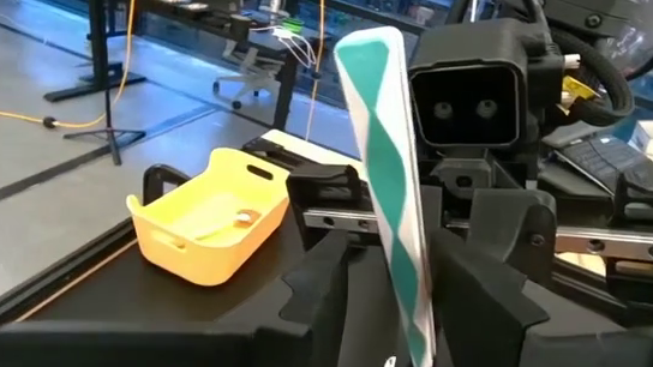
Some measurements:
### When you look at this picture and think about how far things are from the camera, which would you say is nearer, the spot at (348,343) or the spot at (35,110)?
spot at (348,343)

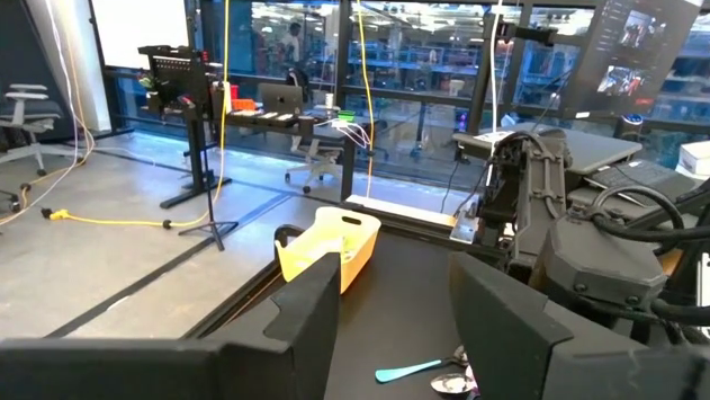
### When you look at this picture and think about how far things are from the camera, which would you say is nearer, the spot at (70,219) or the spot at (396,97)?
spot at (70,219)

